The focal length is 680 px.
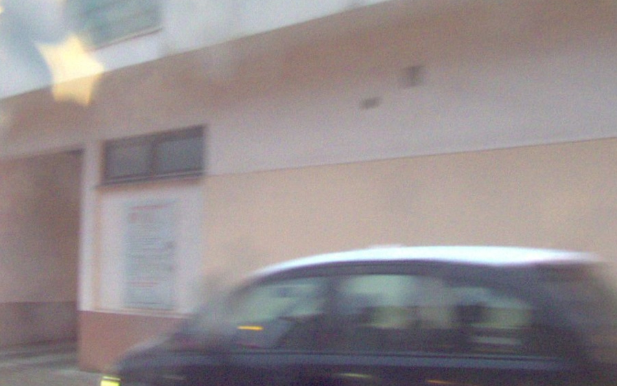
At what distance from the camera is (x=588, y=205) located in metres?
6.58

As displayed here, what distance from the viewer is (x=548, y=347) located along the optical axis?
3.50m

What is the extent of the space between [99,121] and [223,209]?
278cm

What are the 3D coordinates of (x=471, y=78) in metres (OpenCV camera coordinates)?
(1.57, -1.09, 7.29)

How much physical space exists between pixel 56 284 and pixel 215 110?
674cm

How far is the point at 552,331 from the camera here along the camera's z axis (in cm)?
356

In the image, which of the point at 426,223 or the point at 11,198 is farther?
the point at 11,198

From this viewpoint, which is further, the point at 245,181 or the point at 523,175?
the point at 245,181

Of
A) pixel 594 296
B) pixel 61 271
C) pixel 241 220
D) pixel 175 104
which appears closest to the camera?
pixel 594 296

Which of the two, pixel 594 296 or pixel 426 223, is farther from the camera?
pixel 426 223

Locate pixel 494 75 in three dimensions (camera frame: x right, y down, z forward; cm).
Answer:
(176, -109, 716)

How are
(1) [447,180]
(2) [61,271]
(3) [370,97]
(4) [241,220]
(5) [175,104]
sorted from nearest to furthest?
(1) [447,180]
(3) [370,97]
(4) [241,220]
(5) [175,104]
(2) [61,271]

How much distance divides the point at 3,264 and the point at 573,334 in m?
11.5

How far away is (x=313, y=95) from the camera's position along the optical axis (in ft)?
26.9

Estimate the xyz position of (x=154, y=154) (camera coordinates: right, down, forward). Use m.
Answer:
(-2.17, -0.53, 9.52)

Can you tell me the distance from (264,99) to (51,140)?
412 cm

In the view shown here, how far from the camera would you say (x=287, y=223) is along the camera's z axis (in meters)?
8.18

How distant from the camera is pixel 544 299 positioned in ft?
12.0

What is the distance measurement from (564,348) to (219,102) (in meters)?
6.21

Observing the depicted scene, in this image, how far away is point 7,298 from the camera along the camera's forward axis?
12.5m

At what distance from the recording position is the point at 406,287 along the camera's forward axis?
4.09m

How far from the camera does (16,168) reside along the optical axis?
1290cm

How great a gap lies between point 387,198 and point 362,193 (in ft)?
1.02
